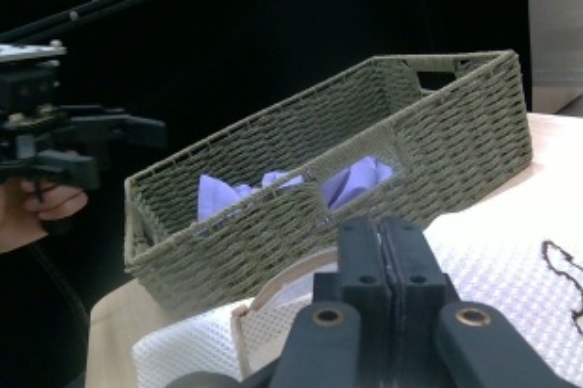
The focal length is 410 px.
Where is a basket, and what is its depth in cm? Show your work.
Pixel: (446, 132)
Endpoints: (125, 250), (521, 93)
Apparent span = sqrt((521 - 125)^2 + (250 - 93)^2) = 426 px
True span ≈ 37.9 cm
Distance = focal length * true span / apparent span = 410 * 37.9 / 426 = 36.5 cm
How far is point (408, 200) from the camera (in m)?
0.372
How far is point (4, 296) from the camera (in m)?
0.963
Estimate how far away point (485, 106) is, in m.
0.382
